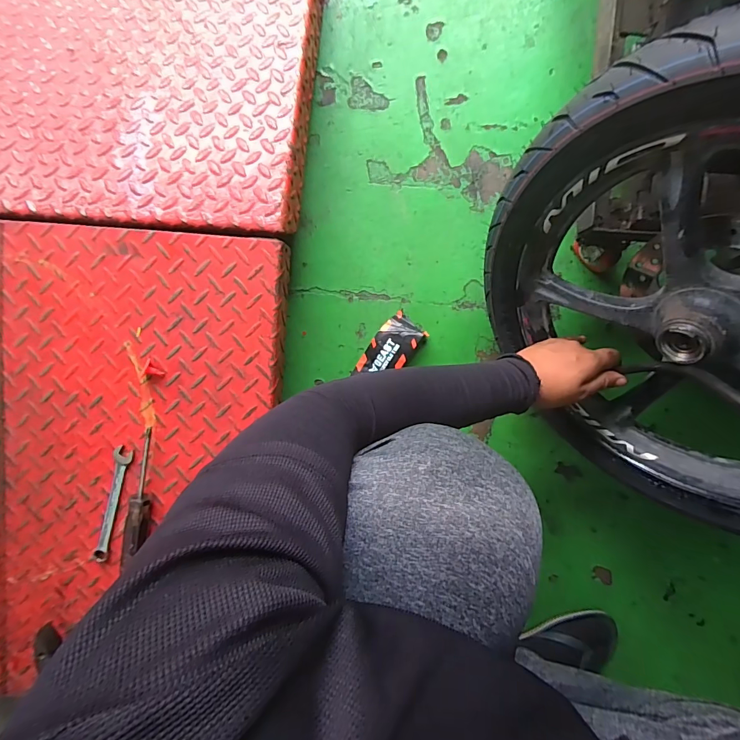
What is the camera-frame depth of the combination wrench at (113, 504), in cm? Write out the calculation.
Edges: (125, 447), (101, 562)
Real size across the line of sight ≈ 15.4 cm
Apparent size = √((125 − 101)² + (562 − 447)²) = 117 px
Focal length ≈ 400 px
Distance = focal length × real size / apparent size = 400 × 15.4 / 117 = 52.6 cm
